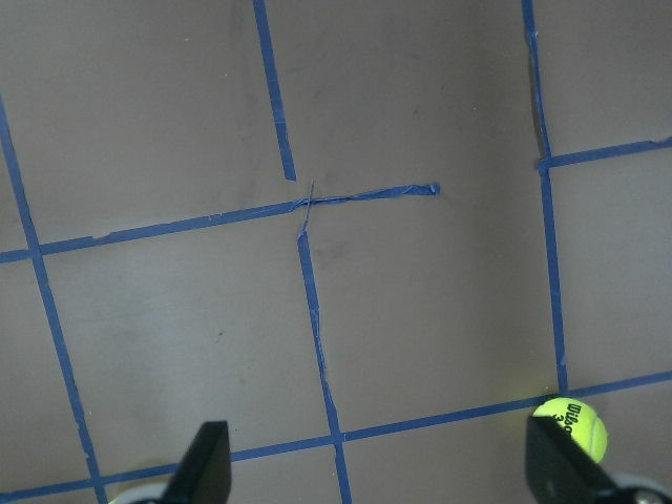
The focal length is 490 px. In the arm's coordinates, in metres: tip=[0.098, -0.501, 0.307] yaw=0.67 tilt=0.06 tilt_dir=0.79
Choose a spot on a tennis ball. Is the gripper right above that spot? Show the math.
Tennis ball: pixel (572, 414)
Where the gripper would land: (334, 283)
Error right in the image ≈ 0.216 m
Error up in the image ≈ -0.125 m
Image right, in the arm's axes = (cos(yaw), sin(yaw)) = (cos(0.67), sin(0.67)) = (0.784, 0.621)
Image up, in the arm's axes = (-sin(yaw), cos(yaw)) = (-0.621, 0.784)
Move = error right × image right + error up × image up = 0.216 × (0.784, 0.621) + (-0.125) × (-0.621, 0.784) = (0.247, 0.036) m
Target = tip + move = (0.098, -0.501) + (0.247, 0.036) = (0.345, -0.465) m
Length of the move = √(0.247² + 0.036²) = 0.250 m
Lined up (within 0.02 m)? 0.250 ≥ 0.02, so no
